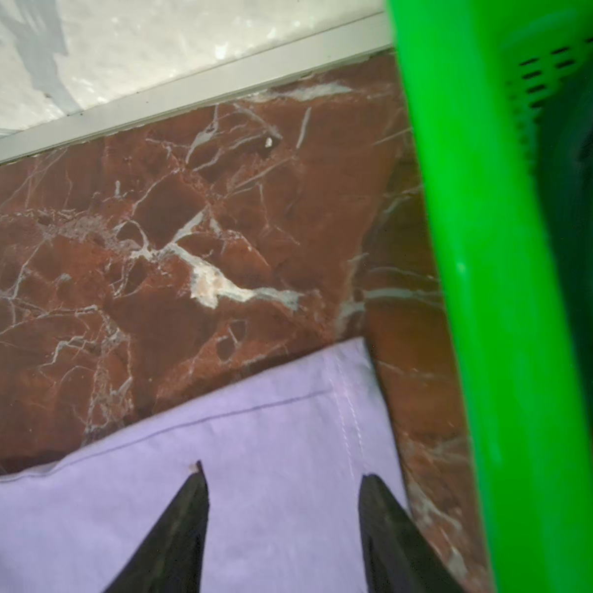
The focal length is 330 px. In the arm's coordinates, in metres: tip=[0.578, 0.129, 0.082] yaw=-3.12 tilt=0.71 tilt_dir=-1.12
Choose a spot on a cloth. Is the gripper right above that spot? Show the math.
Cloth: at (286, 437)
Going straight down, the gripper lands at: (322, 438)
Error right in the image ≈ -0.018 m
Error up in the image ≈ -0.001 m
Image right, in the arm's axes = (cos(yaw), sin(yaw)) = (cos(-3.12), sin(-3.12)) = (-1.000, -0.022)
Image up, in the arm's axes = (-sin(yaw), cos(yaw)) = (0.022, -1.000)
Move = error right × image right + error up × image up = -0.018 × (-1.000, -0.022) + (-0.001) × (0.022, -1.000) = (0.018, 0.001) m
Target = tip + move = (0.578, 0.129) + (0.018, 0.001) = (0.596, 0.130) m
Length of the move = √(0.018² + 0.001²) = 0.018 m
Lined up (within 0.02 m)? 0.018 < 0.02, so yes
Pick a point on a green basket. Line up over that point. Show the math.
Green basket: at (487, 56)
Going straight down, the gripper lands at: (322, 438)
Error right in the image ≈ 0.054 m
Error up in the image ≈ 0.087 m
Image right, in the arm's axes = (cos(yaw), sin(yaw)) = (cos(-3.12), sin(-3.12)) = (-1.000, -0.022)
Image up, in the arm's axes = (-sin(yaw), cos(yaw)) = (0.022, -1.000)
Move = error right × image right + error up × image up = 0.054 × (-1.000, -0.022) + 0.087 × (0.022, -1.000) = (-0.052, -0.088) m
Target = tip + move = (0.578, 0.129) + (-0.052, -0.088) = (0.526, 0.041) m
Length of the move = √((-0.052)² + (-0.088)²) = 0.102 m
Lined up to begin with (within 0.02 m)? 0.102 ≥ 0.02, so no
